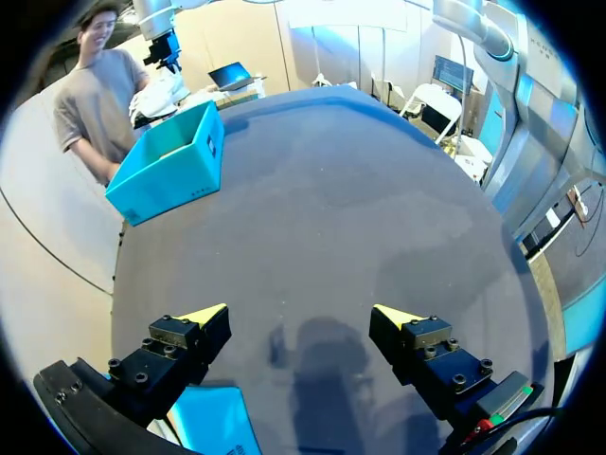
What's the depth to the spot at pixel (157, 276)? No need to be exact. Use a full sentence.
The spot at pixel (157, 276) lies at roughly 329 millimeters from the camera.

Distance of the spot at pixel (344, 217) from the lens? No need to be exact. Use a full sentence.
The distance between the lens and the spot at pixel (344, 217) is 359 millimeters.

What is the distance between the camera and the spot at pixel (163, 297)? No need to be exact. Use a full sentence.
From where the picture was taken, the spot at pixel (163, 297) is about 303 millimeters away.

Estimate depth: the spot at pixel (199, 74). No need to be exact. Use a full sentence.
The distance between the lens and the spot at pixel (199, 74) is 1530 millimeters.

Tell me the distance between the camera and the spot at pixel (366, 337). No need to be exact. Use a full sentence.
The camera is separated from the spot at pixel (366, 337) by 240 millimeters.

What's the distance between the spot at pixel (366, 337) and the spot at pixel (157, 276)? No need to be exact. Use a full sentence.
The actual distance between the spot at pixel (366, 337) and the spot at pixel (157, 276) is close to 402 millimeters.

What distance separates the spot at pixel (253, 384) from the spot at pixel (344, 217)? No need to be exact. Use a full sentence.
The actual distance between the spot at pixel (253, 384) and the spot at pixel (344, 217) is close to 315 millimeters.

